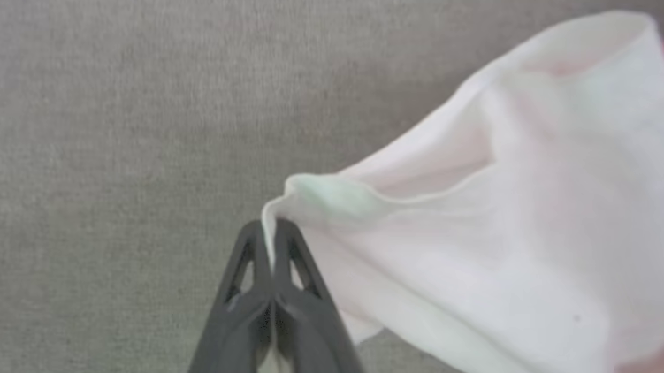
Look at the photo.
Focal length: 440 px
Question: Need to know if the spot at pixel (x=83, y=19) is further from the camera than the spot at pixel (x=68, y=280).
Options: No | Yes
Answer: Yes

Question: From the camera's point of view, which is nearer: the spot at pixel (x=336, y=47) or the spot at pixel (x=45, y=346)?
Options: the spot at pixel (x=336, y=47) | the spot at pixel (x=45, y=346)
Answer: the spot at pixel (x=45, y=346)

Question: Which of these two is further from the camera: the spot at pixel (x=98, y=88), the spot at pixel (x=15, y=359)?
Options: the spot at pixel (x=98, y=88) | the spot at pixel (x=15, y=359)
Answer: the spot at pixel (x=98, y=88)

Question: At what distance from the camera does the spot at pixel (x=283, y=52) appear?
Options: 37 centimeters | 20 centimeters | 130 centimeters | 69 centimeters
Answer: 20 centimeters

